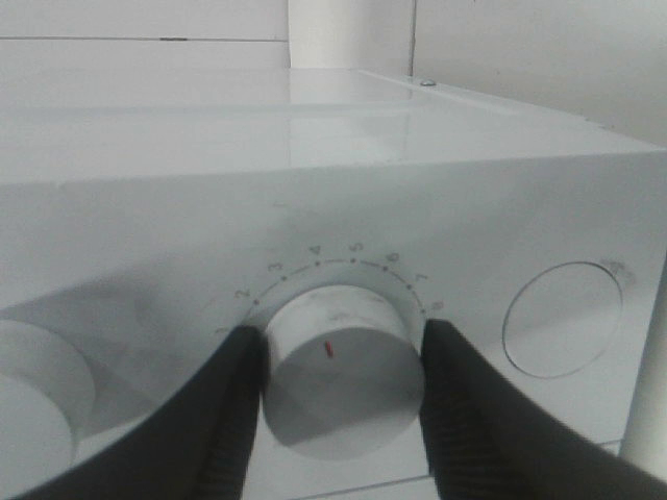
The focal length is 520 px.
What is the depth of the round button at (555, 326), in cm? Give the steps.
True span ≈ 3.5 cm
Endpoints: (515, 367), (610, 272)
Span in the image = √((610 - 515)² + (367 - 272)²) = 134 px
Distance from the camera = focal length · true span / span in the image = 520 · 3.5 / 134 = 13.6 cm
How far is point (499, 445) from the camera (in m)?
0.075
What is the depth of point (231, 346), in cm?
10.4
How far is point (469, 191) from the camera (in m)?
0.120
